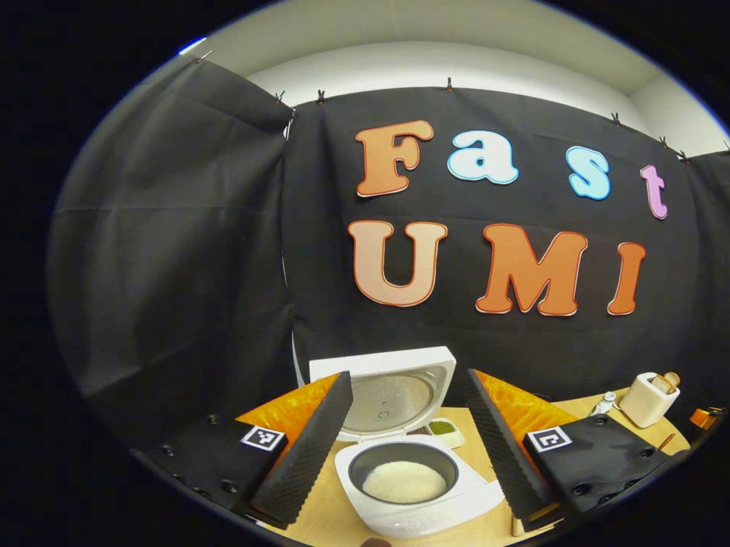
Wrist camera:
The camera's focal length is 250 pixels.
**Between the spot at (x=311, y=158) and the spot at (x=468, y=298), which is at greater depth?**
The spot at (x=311, y=158)

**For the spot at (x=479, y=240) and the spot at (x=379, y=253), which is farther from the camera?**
The spot at (x=379, y=253)

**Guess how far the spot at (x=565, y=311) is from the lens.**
Around 23.0 inches

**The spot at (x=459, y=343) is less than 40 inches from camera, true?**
Yes

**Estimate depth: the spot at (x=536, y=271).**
Around 24.0 inches

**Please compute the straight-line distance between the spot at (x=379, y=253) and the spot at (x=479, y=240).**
Around 12.7 inches

